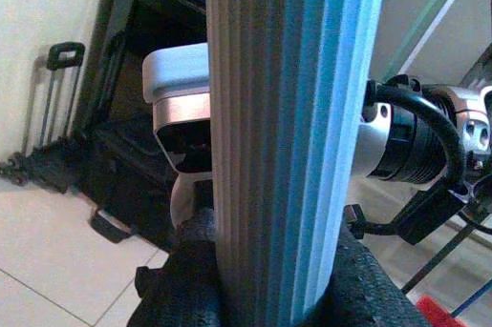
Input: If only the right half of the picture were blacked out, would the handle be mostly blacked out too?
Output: No.
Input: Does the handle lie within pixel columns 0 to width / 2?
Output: Yes.
